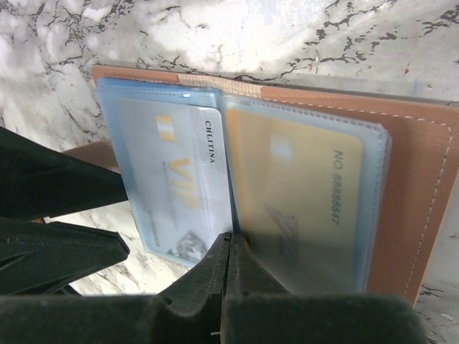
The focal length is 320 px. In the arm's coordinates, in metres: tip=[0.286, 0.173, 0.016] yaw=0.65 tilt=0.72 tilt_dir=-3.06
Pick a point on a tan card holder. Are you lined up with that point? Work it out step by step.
Tan card holder: pixel (431, 134)
Where the gripper would land if it went straight down: (240, 234)
Gap right in the picture ≈ 0.068 m
Gap up in the picture ≈ 0.064 m
Picture right, in the arm's axes = (cos(yaw), sin(yaw)) = (cos(0.65), sin(0.65)) = (0.796, 0.605)
Picture up, in the arm's axes = (-sin(yaw), cos(yaw)) = (-0.605, 0.796)
Move = gap right × picture right + gap up × picture up = 0.068 × (0.796, 0.605) + 0.064 × (-0.605, 0.796) = (0.015, 0.092) m
New position = tip + move = (0.286, 0.173) + (0.015, 0.092) = (0.301, 0.265) m
Distance to move = √(0.015² + 0.092²) = 0.093 m
Lined up (within 0.02 m)? 0.093 ≥ 0.02, so no
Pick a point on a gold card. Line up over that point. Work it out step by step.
Gold card: pixel (295, 171)
Where the gripper would land if it went straight down: (240, 234)
Gap right in the picture ≈ 0.033 m
Gap up in the picture ≈ 0.045 m
Picture right, in the arm's axes = (cos(yaw), sin(yaw)) = (cos(0.65), sin(0.65)) = (0.796, 0.605)
Picture up, in the arm's axes = (-sin(yaw), cos(yaw)) = (-0.605, 0.796)
Move = gap right × picture right + gap up × picture up = 0.033 × (0.796, 0.605) + 0.045 × (-0.605, 0.796) = (-0.001, 0.056) m
New position = tip + move = (0.286, 0.173) + (-0.001, 0.056) = (0.285, 0.229) m
Distance to move = √((-0.001)² + 0.056²) = 0.056 m
Lined up before moving (within 0.02 m)? 0.056 ≥ 0.02, so no
